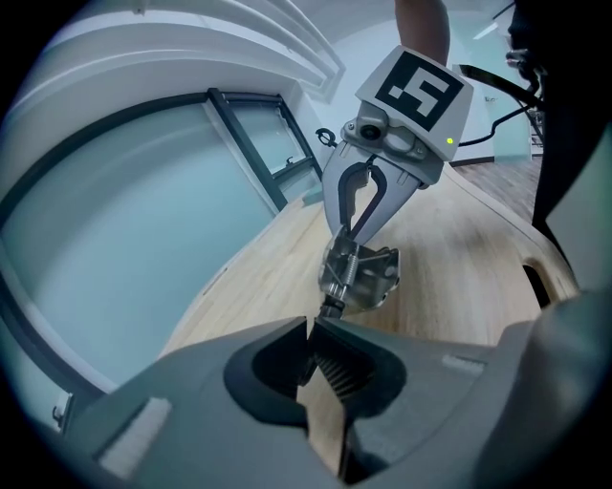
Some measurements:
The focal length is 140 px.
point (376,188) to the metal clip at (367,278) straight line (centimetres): 37.1
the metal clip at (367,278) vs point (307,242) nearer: metal clip at (367,278)
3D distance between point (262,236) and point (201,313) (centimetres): 33.9
